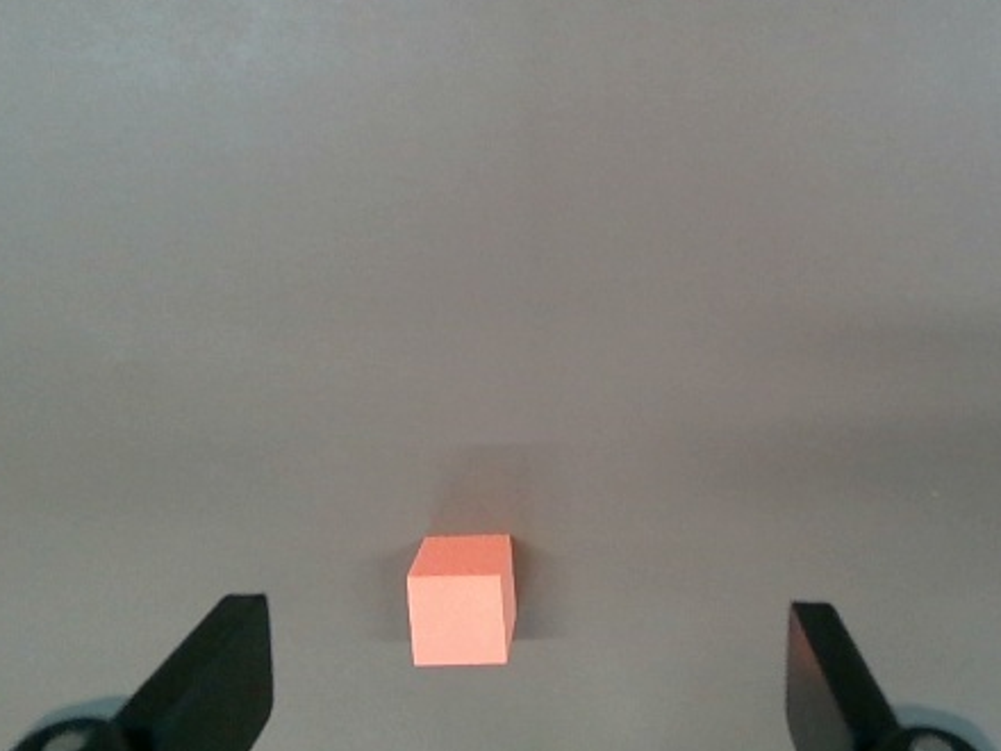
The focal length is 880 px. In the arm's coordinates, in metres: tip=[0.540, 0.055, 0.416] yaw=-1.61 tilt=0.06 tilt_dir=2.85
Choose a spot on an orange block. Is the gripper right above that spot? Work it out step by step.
Orange block: at (460, 579)
Going straight down, the gripper lands at: (580, 279)
Offset right in the image ≈ -0.079 m
Offset up in the image ≈ -0.184 m
Image right, in the arm's axes = (cos(yaw), sin(yaw)) = (cos(-1.61), sin(-1.61)) = (-0.039, -0.999)
Image up, in the arm's axes = (-sin(yaw), cos(yaw)) = (0.999, -0.039)
Move = offset right * image right + offset up * image up = -0.079 * (-0.039, -0.999) + (-0.184) * (0.999, -0.039) = (-0.181, 0.086) m
Target = tip + move = (0.540, 0.055) + (-0.181, 0.086) = (0.359, 0.141) m
Distance to move = sqrt((-0.181)^2 + 0.086^2) = 0.200 m
Lined up (within 0.02 m)? 0.200 >= 0.02, so no
